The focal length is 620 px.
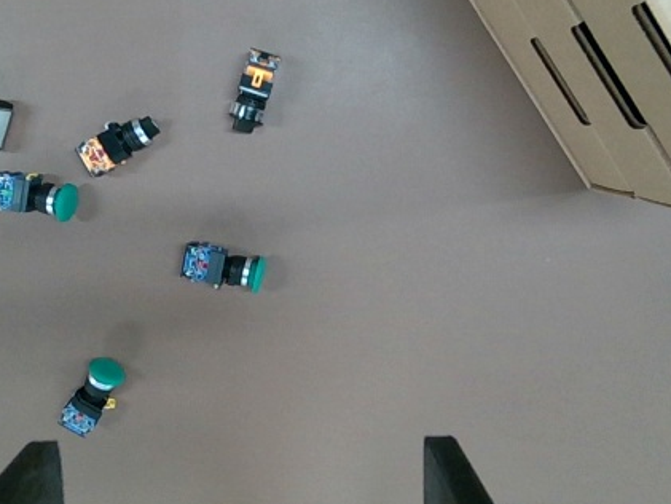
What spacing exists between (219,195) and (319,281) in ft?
0.440

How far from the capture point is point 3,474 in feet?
0.416

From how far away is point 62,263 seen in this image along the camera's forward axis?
2.001 ft

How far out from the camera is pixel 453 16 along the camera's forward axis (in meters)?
0.588

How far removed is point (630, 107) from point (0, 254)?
58.1 cm

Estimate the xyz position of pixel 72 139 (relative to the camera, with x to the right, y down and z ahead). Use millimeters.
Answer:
(-259, -111, 584)

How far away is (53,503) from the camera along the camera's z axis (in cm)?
14.3

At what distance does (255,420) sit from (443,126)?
361 millimetres

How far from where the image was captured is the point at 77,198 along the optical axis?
59.6 cm

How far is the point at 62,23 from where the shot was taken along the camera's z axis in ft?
1.836

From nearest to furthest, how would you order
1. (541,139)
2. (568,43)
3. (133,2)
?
(568,43), (133,2), (541,139)

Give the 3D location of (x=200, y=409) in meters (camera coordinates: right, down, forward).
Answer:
(-0.145, 0.167, 0.655)

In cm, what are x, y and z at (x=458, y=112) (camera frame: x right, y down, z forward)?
(11.9, -13.7, 60.8)

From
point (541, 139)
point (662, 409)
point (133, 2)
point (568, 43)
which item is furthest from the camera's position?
point (662, 409)

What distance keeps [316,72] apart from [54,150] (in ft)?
0.882

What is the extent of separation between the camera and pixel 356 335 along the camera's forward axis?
650 millimetres

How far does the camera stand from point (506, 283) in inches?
25.57

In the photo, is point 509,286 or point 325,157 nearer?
point 325,157

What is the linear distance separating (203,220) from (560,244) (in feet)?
1.188

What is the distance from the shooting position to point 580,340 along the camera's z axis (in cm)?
66.9

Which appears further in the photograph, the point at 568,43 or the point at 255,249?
the point at 255,249

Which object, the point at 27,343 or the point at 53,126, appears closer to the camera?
the point at 53,126

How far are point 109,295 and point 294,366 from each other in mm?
205
